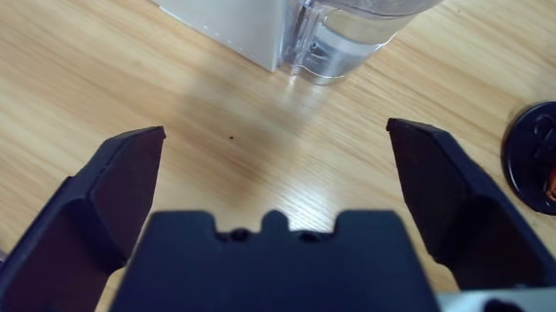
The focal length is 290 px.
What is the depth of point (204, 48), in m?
0.275
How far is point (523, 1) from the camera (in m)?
0.290
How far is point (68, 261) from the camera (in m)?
0.069
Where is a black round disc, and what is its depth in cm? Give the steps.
Pixel: (526, 175)
Opposite edges: (539, 104), (539, 211)
Apparent size = 211 - 104 = 107 px
Real size ≈ 10.3 cm
Distance from the camera = focal length × real size / apparent size = 290 × 10.3 / 107 = 27.9 cm
